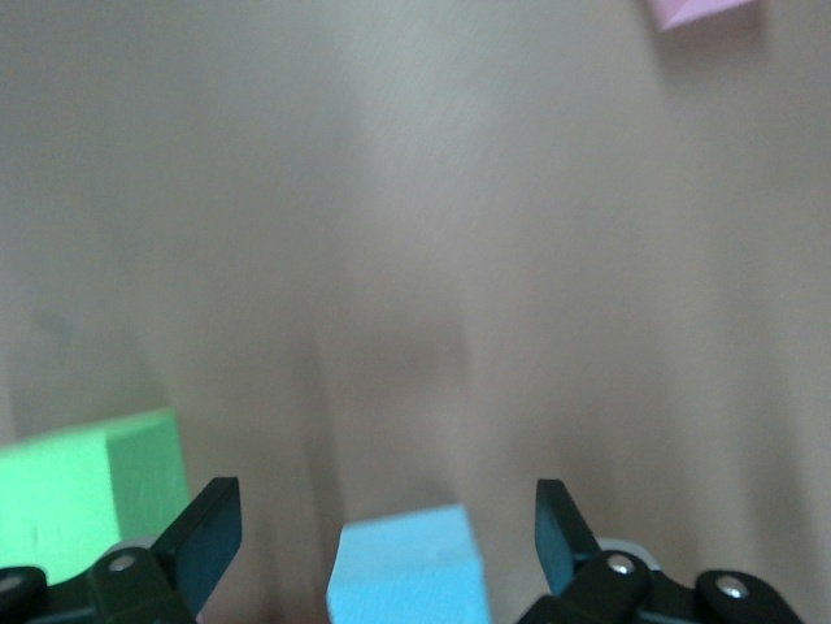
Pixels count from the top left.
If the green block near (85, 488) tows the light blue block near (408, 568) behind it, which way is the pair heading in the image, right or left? left
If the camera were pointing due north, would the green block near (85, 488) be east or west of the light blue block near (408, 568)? west
